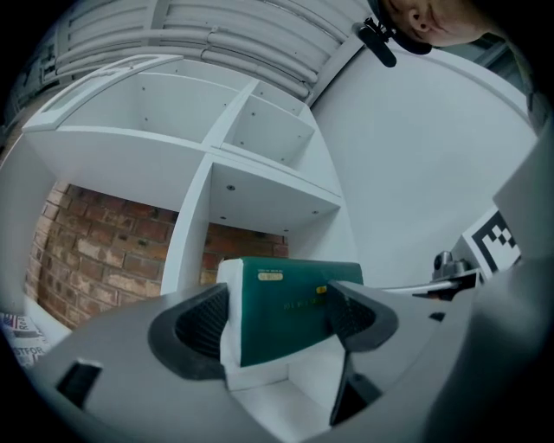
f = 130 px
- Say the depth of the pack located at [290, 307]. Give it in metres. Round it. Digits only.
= 0.09
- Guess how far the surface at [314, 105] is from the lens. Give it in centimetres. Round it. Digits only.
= 110
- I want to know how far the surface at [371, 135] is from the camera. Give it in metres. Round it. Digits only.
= 0.53
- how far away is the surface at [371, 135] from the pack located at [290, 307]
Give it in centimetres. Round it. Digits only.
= 83
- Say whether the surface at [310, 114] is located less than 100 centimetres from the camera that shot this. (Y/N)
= Y
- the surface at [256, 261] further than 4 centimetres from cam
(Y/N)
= Y
